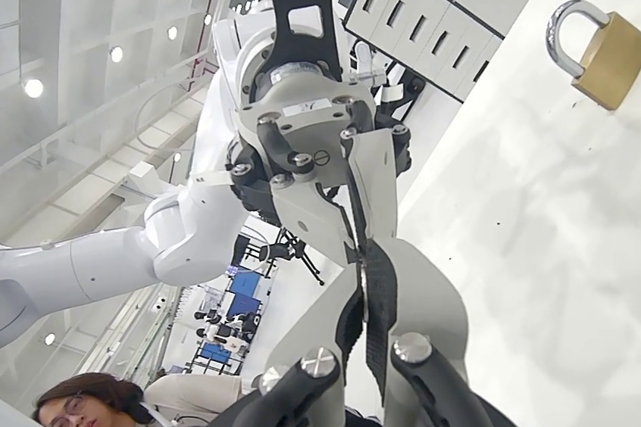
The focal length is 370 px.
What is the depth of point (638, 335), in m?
0.149
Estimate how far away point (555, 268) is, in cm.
20.6
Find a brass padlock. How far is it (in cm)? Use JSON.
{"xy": [611, 63], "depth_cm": 19.9}
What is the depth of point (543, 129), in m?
0.266
